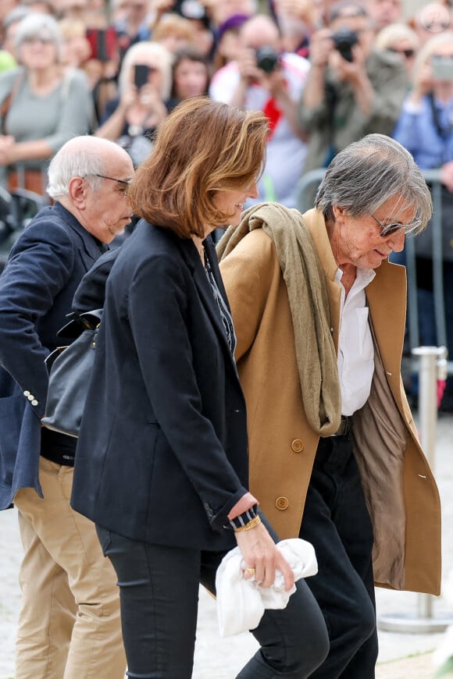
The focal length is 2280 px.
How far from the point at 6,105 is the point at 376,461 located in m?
9.89

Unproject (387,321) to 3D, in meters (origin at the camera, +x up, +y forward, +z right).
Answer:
(0.05, 6.49, 0.46)

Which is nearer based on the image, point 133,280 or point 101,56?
point 133,280

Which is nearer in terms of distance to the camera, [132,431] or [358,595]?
[132,431]

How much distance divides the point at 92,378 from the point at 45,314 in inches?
55.6

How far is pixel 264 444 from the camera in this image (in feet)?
19.9

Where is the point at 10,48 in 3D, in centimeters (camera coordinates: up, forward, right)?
(237, 1859, -176)

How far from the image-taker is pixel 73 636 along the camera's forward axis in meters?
6.55

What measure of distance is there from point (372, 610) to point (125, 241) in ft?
4.53

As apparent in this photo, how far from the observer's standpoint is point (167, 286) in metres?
4.91

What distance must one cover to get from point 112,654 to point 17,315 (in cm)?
100

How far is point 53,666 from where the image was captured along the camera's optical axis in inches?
274

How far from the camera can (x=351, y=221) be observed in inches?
243

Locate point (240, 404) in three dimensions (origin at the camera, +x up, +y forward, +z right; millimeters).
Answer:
(-152, 5312, 32)

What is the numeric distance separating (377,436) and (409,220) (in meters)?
0.75

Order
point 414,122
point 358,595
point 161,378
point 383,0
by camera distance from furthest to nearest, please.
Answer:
point 383,0 > point 414,122 > point 358,595 > point 161,378

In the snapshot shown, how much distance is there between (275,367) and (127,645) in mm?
1152

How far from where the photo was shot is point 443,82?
14.8m

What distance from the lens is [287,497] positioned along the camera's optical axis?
237 inches

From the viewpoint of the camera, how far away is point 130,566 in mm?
5105

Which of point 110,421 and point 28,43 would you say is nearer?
point 110,421

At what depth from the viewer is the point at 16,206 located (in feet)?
50.5

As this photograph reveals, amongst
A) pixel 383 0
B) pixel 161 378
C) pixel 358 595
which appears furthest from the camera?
pixel 383 0
